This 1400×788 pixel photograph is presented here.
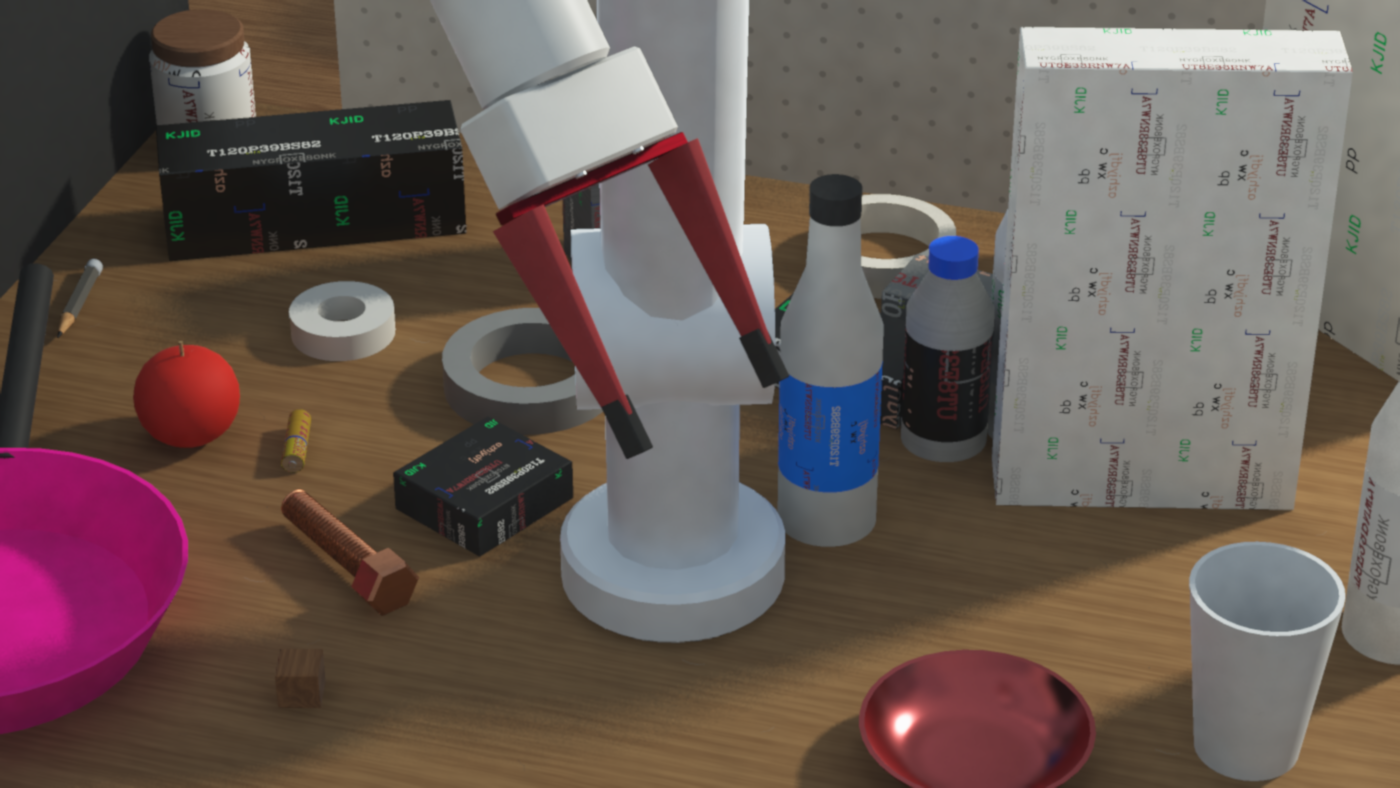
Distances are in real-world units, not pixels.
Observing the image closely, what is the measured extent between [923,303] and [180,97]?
62.2 cm

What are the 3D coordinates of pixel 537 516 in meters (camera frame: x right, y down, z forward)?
(-0.098, 0.074, 1.832)

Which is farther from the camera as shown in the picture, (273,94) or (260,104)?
(273,94)

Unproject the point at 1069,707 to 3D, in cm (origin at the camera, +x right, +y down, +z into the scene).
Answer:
(20.3, 17.2, 165.7)

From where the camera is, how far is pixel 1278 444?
1.816m

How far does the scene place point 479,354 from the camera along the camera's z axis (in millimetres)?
1964

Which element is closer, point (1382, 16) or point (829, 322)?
point (829, 322)

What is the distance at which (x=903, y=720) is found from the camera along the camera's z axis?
166.5cm

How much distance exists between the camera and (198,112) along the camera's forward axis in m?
2.166

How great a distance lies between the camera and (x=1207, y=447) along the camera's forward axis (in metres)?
1.819

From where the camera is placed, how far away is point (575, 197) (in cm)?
204.1

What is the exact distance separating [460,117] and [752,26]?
29.0 centimetres

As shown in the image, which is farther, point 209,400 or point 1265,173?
point 209,400

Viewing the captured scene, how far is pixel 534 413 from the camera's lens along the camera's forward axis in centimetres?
190.2

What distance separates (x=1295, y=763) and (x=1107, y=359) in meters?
0.274

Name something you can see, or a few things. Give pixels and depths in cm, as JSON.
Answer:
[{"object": "pencil", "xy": [79, 295], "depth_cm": 202.9}, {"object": "bottle", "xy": [948, 356], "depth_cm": 184.2}]

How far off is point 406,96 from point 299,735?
1.053 metres

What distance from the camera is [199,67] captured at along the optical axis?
2.152 metres
